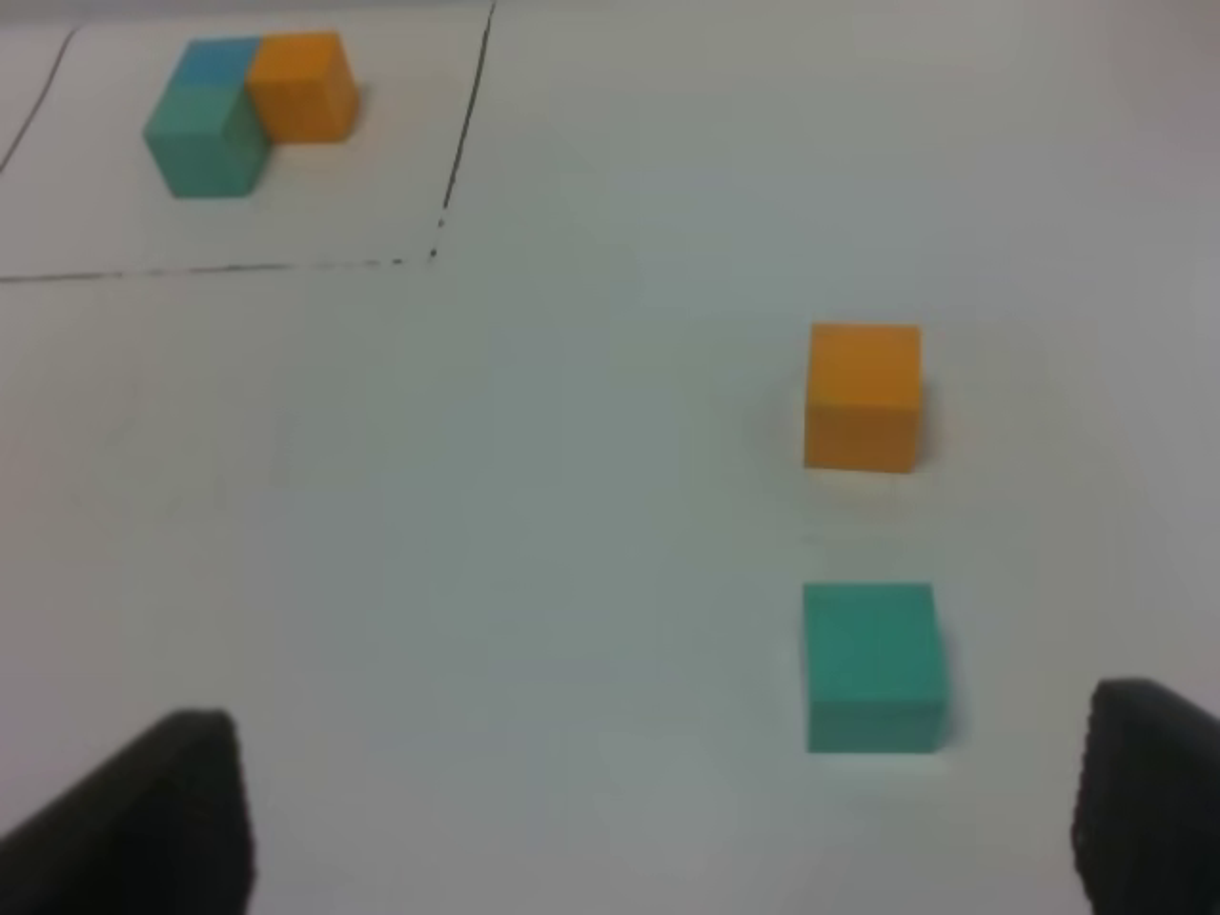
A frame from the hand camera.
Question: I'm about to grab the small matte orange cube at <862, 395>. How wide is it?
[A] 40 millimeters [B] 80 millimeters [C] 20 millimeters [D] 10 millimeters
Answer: A

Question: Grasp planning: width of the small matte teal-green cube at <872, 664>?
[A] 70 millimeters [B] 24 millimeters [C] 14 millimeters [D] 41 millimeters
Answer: D

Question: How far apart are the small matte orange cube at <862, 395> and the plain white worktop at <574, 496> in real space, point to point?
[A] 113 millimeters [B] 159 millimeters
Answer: A

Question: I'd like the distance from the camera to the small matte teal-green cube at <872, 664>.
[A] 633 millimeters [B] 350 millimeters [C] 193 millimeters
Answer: B

